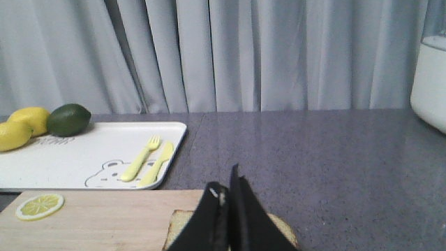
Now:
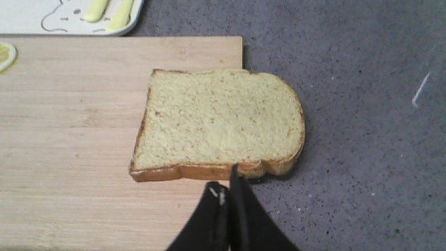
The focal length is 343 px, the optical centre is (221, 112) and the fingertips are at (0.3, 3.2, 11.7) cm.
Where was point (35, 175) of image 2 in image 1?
out of view
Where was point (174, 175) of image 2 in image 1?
out of view
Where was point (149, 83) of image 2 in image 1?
[170, 220]
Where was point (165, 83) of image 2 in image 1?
[183, 220]
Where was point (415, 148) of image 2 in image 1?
out of view
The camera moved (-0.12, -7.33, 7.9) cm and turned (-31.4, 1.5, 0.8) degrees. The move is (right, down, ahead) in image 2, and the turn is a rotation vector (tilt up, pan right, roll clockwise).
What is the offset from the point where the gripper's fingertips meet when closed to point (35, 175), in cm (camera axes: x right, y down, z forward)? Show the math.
In image 1: out of view, so can't triangulate
Estimated depth ~ 29.2 cm
Right of the camera ~ -15.7 cm
Down from the camera ~ 5.2 cm
Offset = (right, down, depth) - fingertips = (-15.7, 5.2, 29.2) - (0.3, 3.2, 11.7) = (-16.0, 2.0, 17.5) cm
Is that point where the fingertips would close? no
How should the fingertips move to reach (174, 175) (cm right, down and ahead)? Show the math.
In image 1: out of view, so can't triangulate
Estimated depth ~ 27.8 cm
Right of the camera = (x - centre x) * depth / focal length = (174 - 221) * 27.8 / 343 = -3.8 cm
Down from the camera = (y - centre y) * depth / focal length = (175 - 112) * 27.8 / 343 = 5.1 cm
Offset = (right, down, depth) - fingertips = (-3.8, 5.1, 27.8) - (0.3, 3.2, 11.7) = (-4.1, 1.9, 16.1) cm
Is that point where the fingertips would close? no
